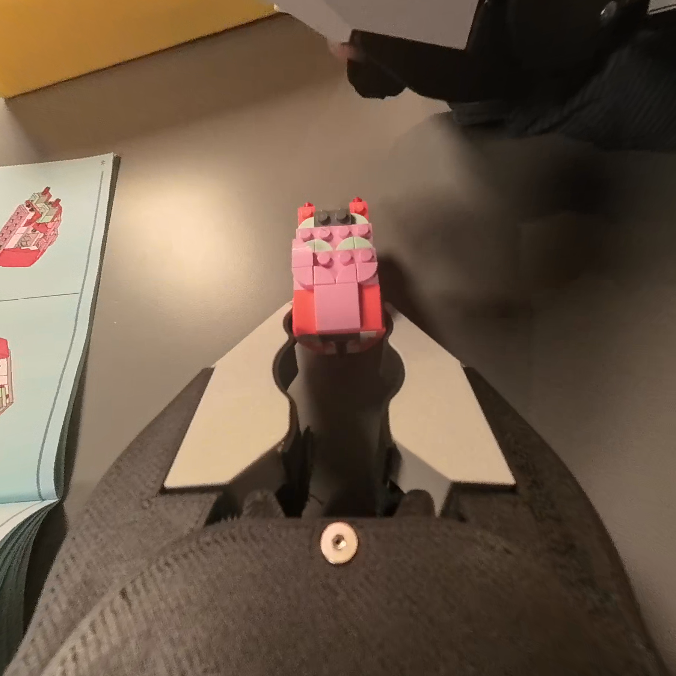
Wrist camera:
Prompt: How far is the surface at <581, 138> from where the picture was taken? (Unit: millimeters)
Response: Approx. 174 millimeters

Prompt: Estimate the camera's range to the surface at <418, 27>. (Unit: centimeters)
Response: Approx. 9.5 centimeters

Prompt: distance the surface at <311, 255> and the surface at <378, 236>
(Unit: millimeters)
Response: Approx. 67 millimeters

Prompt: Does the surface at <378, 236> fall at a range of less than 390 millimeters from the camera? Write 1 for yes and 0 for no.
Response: 1

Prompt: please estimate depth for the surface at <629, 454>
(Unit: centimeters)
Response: Approx. 13.0 centimeters

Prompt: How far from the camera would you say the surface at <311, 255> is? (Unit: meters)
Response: Approx. 0.116 meters

